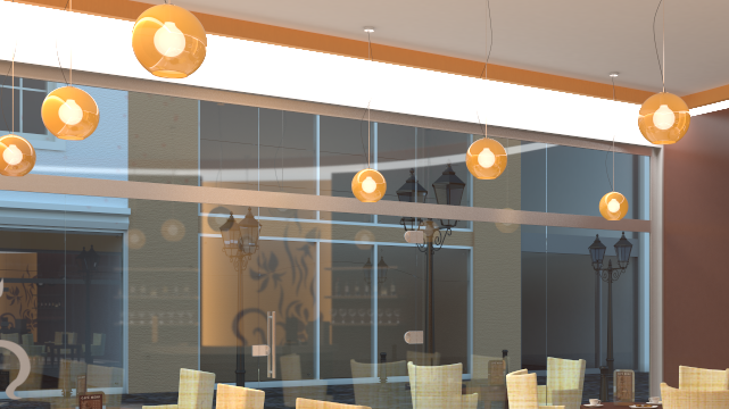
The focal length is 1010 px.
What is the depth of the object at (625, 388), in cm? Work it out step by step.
Edge pixels: (624, 369), (624, 402)
Actual size ~ 31.3 cm
Apparent size = 402 - 369 = 33 px
Distance = focal length * actual size / apparent size = 1010 * 31.3 / 33 = 958.0 cm
